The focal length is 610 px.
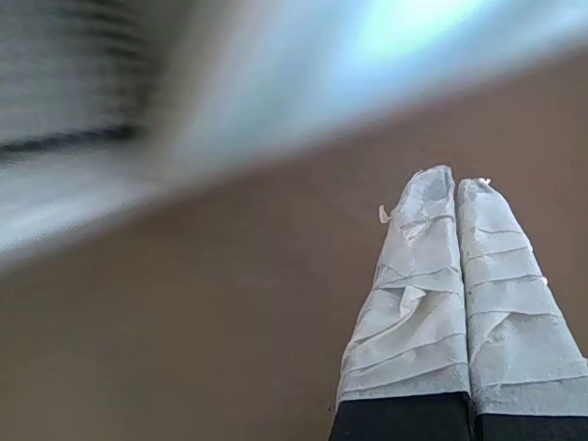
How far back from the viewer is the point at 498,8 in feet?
2.43

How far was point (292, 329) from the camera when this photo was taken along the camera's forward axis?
3.062ft

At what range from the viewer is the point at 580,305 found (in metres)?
1.17

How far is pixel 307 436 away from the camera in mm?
893

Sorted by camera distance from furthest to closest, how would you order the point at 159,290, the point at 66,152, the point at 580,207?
the point at 580,207
the point at 159,290
the point at 66,152

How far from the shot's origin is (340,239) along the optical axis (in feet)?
3.31

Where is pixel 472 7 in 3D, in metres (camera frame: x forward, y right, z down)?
(0.679, 0.206, -0.248)

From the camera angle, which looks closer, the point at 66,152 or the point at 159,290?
the point at 66,152

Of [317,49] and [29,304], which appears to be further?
[29,304]

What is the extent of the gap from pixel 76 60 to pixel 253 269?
1.253 feet

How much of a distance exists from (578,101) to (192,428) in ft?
3.57

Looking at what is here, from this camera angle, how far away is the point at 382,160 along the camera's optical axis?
108.2 cm

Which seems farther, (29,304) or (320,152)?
(320,152)

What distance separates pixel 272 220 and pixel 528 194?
0.55 meters

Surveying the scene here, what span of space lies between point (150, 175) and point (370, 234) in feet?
1.22

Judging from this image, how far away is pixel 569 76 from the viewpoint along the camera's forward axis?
1347 mm

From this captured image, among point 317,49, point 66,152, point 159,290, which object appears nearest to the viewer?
point 317,49

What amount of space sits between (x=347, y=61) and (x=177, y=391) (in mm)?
495

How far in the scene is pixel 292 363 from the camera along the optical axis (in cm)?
91.8

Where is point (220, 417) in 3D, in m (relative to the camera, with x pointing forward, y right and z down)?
(0.861, -0.098, 0.269)

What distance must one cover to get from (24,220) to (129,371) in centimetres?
23.1

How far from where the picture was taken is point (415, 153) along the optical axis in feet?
3.64

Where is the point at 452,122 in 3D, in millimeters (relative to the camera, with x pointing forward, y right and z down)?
(1166, 312, -193)
